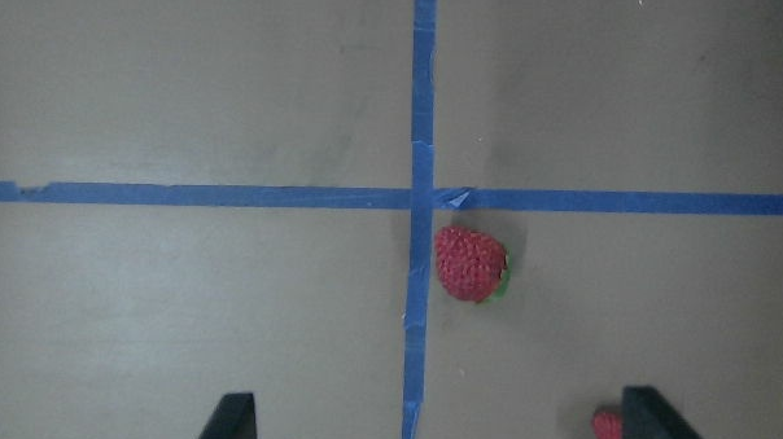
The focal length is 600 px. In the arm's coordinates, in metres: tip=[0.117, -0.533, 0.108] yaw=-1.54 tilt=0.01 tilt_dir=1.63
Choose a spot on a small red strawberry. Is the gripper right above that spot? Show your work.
Small red strawberry: at (472, 262)
Going straight down, the gripper lands at: (420, 280)
Error right in the image ≈ 0.021 m
Error up in the image ≈ 0.015 m
Image right, in the arm's axes = (cos(yaw), sin(yaw)) = (cos(-1.54), sin(-1.54)) = (0.031, -1.000)
Image up, in the arm's axes = (-sin(yaw), cos(yaw)) = (1.000, 0.031)
Move = error right · image right + error up · image up = 0.021 · (0.031, -1.000) + 0.015 · (1.000, 0.031) = (0.016, -0.021) m
New position = tip + move = (0.117, -0.533) + (0.016, -0.021) = (0.133, -0.554) m
Length of the move = √(0.016² + (-0.021)²) = 0.026 m
Lined up (within 0.02 m)? 0.026 ≥ 0.02, so no
